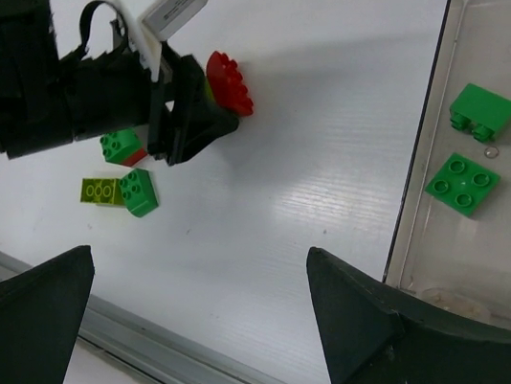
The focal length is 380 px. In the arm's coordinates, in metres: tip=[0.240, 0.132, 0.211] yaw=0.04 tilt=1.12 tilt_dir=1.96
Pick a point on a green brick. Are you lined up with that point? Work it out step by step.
Green brick: pixel (140, 199)
Spot straight below the gripper: (347, 258)
Offset right in the image ~ -0.218 m
Offset up in the image ~ 0.065 m
Image right, in the arm's axes = (cos(yaw), sin(yaw)) = (cos(0.04), sin(0.04)) = (0.999, 0.040)
Image up, in the arm's axes = (-sin(yaw), cos(yaw)) = (-0.040, 0.999)
Move = offset right * image right + offset up * image up = -0.218 * (0.999, 0.040) + 0.065 * (-0.040, 0.999) = (-0.220, 0.056) m
Target = tip + move = (0.240, 0.132) + (-0.220, 0.056) = (0.020, 0.188) m
Distance to move = sqrt((-0.220)**2 + 0.056**2) = 0.227 m
Lined up (within 0.02 m)? 0.227 >= 0.02, so no
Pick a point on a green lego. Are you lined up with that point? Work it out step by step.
Green lego: pixel (463, 183)
Spot straight below the gripper: (347, 258)
Offset right in the image ~ 0.084 m
Offset up in the image ~ 0.048 m
Image right, in the arm's axes = (cos(yaw), sin(yaw)) = (cos(0.04), sin(0.04)) = (0.999, 0.040)
Image up, in the arm's axes = (-sin(yaw), cos(yaw)) = (-0.040, 0.999)
Move = offset right * image right + offset up * image up = 0.084 * (0.999, 0.040) + 0.048 * (-0.040, 0.999) = (0.082, 0.051) m
Target = tip + move = (0.240, 0.132) + (0.082, 0.051) = (0.322, 0.183) m
Distance to move = sqrt(0.082**2 + 0.051**2) = 0.097 m
Lined up (within 0.02 m)? 0.097 >= 0.02, so no
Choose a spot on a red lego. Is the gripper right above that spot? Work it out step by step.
Red lego: pixel (231, 94)
Spot straight below the gripper: (347, 258)
Offset right in the image ~ -0.088 m
Offset up in the image ~ 0.150 m
Image right, in the arm's axes = (cos(yaw), sin(yaw)) = (cos(0.04), sin(0.04)) = (0.999, 0.040)
Image up, in the arm's axes = (-sin(yaw), cos(yaw)) = (-0.040, 0.999)
Move = offset right * image right + offset up * image up = -0.088 * (0.999, 0.040) + 0.150 * (-0.040, 0.999) = (-0.094, 0.146) m
Target = tip + move = (0.240, 0.132) + (-0.094, 0.146) = (0.146, 0.278) m
Distance to move = sqrt((-0.094)**2 + 0.146**2) = 0.174 m
Lined up (within 0.02 m)? 0.174 >= 0.02, so no
